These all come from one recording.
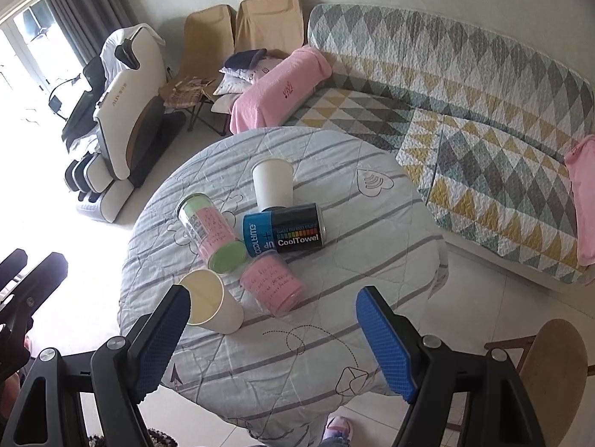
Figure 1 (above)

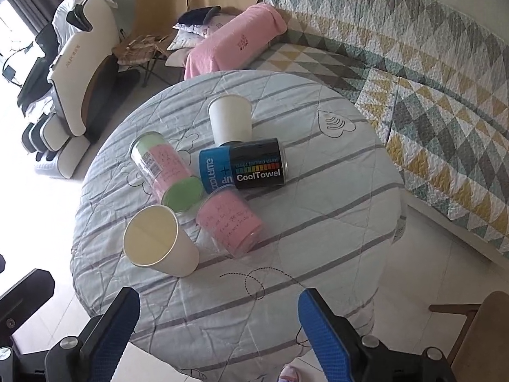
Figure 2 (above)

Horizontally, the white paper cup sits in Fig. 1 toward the left.
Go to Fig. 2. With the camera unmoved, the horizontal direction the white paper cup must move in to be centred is right.
